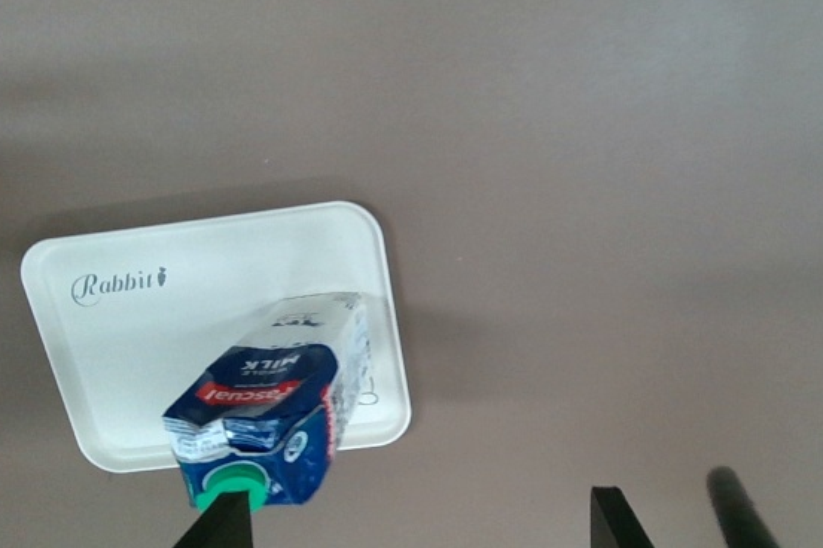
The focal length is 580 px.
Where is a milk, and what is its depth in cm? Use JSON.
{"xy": [270, 405], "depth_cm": 31.5}
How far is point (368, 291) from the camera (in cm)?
47.8
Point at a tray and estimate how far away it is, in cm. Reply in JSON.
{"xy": [158, 331], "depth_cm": 49.0}
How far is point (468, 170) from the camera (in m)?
0.457
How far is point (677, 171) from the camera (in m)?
0.455
